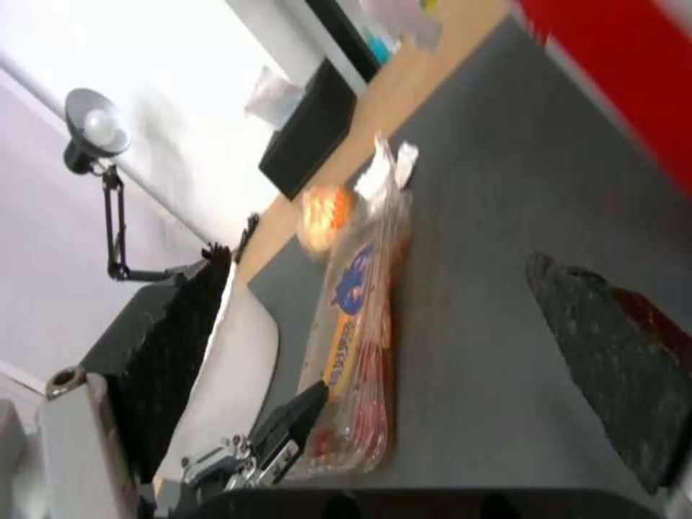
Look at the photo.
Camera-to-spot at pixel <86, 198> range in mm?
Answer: 1042
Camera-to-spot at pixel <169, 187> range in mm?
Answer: 1027
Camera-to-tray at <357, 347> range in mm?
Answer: 295
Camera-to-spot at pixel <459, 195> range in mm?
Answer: 336
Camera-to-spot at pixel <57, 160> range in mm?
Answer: 1000
